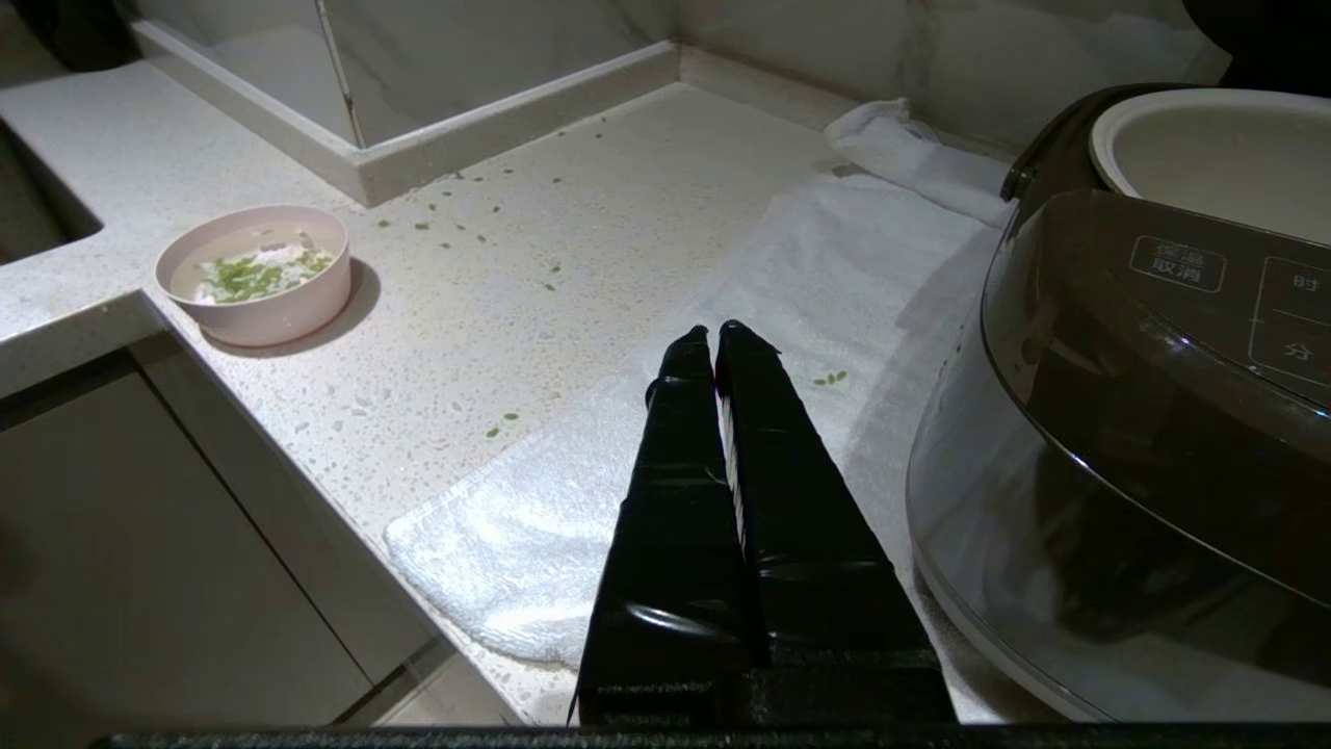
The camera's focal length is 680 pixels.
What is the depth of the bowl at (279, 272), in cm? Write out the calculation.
Real size ≈ 12.0 cm
Edges: (162, 290), (349, 263)
Size in pixels = √((349 − 162)² + (290 − 263)²) = 189 px
Depth = focal length × real size ÷ size in pixels = 680 × 12.0 ÷ 189 = 43.2 cm
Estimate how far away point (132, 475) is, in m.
0.572
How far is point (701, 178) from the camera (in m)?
0.634
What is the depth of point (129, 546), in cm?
60.2
